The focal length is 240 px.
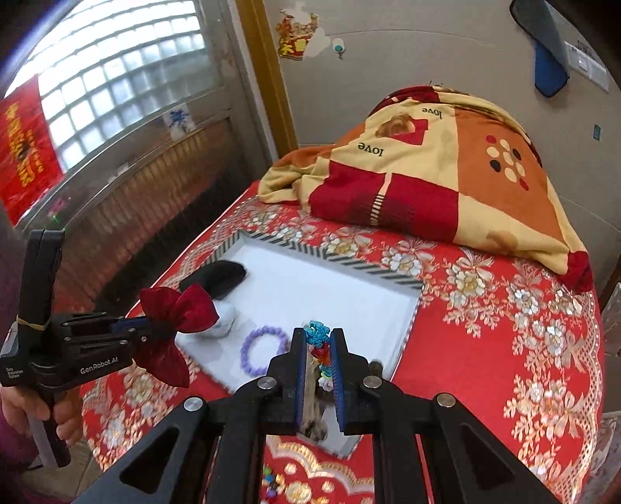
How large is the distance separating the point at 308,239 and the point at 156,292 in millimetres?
282

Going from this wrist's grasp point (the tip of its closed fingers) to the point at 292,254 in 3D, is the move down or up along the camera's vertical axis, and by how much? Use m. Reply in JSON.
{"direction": "up", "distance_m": 0.070}

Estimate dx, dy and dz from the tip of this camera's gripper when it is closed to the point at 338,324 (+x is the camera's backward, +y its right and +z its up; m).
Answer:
(-0.174, 0.032, -0.027)

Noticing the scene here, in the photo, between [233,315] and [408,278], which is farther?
[233,315]

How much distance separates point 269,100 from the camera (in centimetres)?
63.1

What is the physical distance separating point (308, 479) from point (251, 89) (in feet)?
2.961

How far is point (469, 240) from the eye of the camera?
32.9 centimetres

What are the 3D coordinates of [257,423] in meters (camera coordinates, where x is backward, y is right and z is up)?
(-0.061, -0.017, -0.045)

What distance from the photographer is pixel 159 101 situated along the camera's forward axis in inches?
14.59

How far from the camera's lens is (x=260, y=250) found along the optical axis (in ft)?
1.389

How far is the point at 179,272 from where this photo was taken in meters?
0.434

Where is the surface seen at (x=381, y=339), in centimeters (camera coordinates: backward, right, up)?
(-27.8, 8.5, -8.0)

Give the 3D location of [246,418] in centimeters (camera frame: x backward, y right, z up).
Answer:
(-6.1, -2.0, -4.4)

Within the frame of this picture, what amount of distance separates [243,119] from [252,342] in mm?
664

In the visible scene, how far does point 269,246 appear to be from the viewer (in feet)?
1.345

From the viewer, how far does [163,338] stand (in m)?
0.195

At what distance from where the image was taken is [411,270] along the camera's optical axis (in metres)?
0.342

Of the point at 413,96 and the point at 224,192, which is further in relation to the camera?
the point at 224,192

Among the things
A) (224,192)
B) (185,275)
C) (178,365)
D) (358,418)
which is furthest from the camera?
(224,192)

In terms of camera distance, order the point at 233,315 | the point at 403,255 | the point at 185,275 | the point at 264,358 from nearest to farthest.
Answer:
the point at 264,358 < the point at 233,315 < the point at 403,255 < the point at 185,275

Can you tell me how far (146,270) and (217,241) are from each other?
232mm

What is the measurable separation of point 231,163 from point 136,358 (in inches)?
25.09

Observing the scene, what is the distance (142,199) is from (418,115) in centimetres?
70.5

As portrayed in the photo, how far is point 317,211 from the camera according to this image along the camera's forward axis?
447 mm

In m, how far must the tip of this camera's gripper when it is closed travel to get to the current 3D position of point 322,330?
0.007

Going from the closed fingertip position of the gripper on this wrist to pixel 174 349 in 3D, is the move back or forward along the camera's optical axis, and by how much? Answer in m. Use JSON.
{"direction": "forward", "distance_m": 0.076}

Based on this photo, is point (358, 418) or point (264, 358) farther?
point (264, 358)
